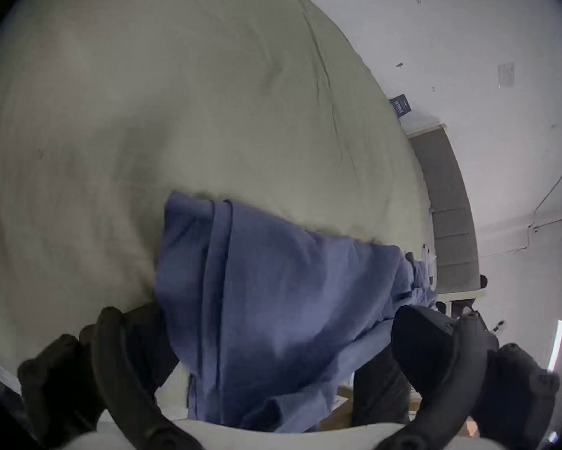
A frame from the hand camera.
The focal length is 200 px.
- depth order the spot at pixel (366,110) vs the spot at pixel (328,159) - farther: the spot at pixel (366,110)
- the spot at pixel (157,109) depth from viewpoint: 10 centimetres
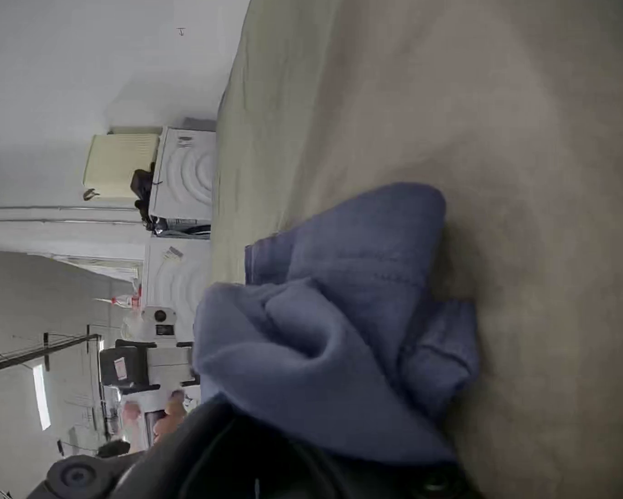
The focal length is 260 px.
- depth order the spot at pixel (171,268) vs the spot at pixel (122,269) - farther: the spot at pixel (122,269)
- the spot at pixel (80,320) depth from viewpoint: 460 centimetres
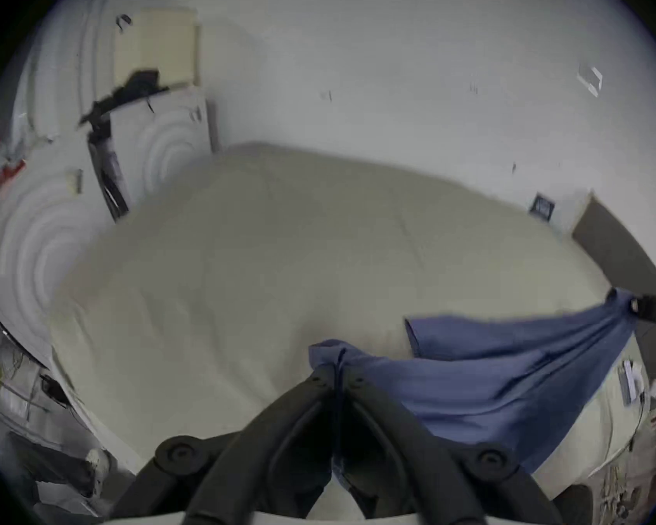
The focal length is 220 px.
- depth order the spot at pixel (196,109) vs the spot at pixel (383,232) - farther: the spot at pixel (196,109)
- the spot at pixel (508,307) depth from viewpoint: 36 centimetres
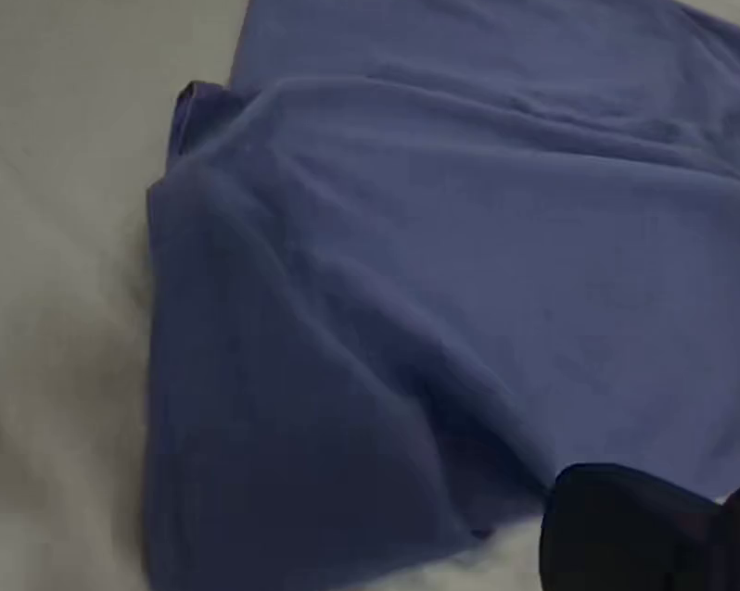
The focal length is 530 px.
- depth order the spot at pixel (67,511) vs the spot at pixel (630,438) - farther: the spot at pixel (630,438)
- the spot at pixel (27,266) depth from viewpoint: 14 centimetres
